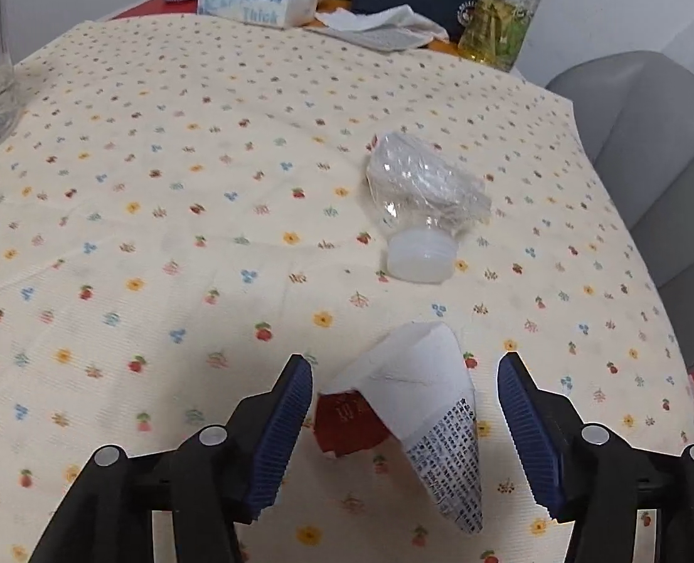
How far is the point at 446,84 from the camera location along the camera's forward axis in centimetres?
36.2

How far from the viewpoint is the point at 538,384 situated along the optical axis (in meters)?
0.159

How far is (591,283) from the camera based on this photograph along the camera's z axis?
209 millimetres

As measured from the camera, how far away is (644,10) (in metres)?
0.576

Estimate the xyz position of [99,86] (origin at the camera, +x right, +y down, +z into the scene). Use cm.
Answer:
(-22.8, -16.5, 25.8)

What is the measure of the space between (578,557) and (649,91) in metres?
0.655

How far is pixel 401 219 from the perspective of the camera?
0.203 metres

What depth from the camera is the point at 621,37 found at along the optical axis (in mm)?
659

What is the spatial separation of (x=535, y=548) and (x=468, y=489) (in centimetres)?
5.5

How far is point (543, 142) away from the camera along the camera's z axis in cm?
32.5

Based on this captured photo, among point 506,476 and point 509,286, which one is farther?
point 509,286

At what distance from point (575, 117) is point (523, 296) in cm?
46.6

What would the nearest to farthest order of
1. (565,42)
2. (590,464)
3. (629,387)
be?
(590,464)
(629,387)
(565,42)

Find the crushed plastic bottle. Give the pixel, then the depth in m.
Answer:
[425, 201], 0.187 m

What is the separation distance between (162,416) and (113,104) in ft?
0.820

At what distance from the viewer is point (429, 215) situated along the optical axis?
0.191m

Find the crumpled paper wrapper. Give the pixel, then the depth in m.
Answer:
[428,414], 0.109 m

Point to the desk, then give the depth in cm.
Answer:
(152, 189), 19.3 cm

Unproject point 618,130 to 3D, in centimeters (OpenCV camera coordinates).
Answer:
(41.3, -23.5, 45.4)

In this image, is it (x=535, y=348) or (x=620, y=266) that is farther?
(x=620, y=266)
